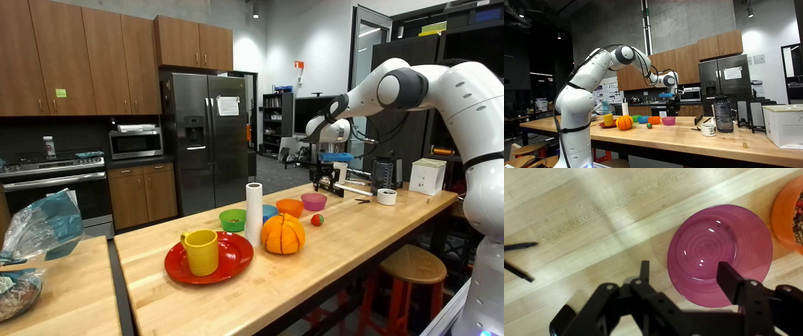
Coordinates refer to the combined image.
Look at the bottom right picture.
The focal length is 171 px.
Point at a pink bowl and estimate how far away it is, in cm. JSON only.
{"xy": [707, 244], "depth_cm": 22.5}
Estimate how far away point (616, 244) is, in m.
0.230
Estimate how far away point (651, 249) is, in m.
0.234
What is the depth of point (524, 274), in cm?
23.1
